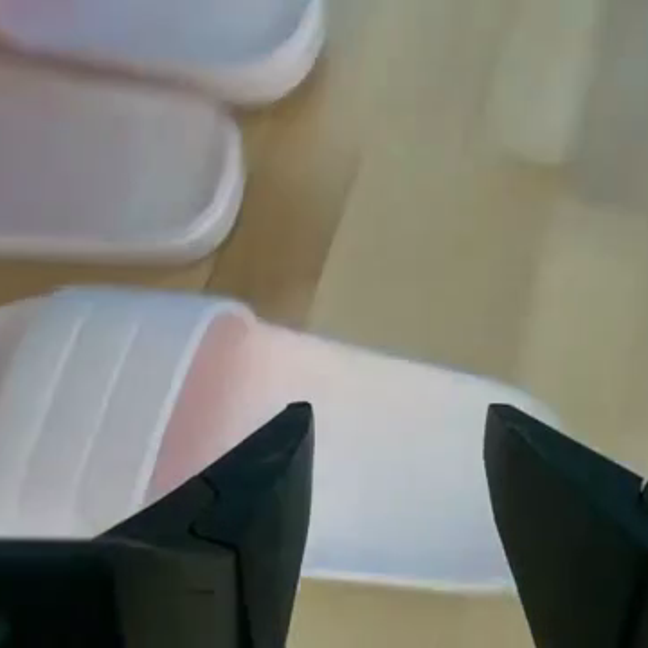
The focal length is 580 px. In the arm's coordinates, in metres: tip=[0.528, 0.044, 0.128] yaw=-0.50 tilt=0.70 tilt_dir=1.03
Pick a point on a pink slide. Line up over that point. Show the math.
Pink slide: pixel (71, 404)
Where the gripper would land: (354, 487)
Offset right in the image ≈ -0.102 m
Offset up in the image ≈ 0.026 m
Image right, in the arm's axes = (cos(yaw), sin(yaw)) = (cos(-0.50), sin(-0.50)) = (0.878, -0.479)
Image up, in the arm's axes = (-sin(yaw), cos(yaw)) = (0.479, 0.878)
Move = offset right × image right + offset up × image up = -0.102 × (0.878, -0.479) + 0.026 × (0.479, 0.878) = (-0.077, 0.072) m
Goal = tip + move = (0.528, 0.044) + (-0.077, 0.072) = (0.451, 0.116) m
Length of the move = √((-0.077)² + 0.072²) = 0.105 m
Lined up to begin with (within 0.02 m)? 0.105 ≥ 0.02, so no
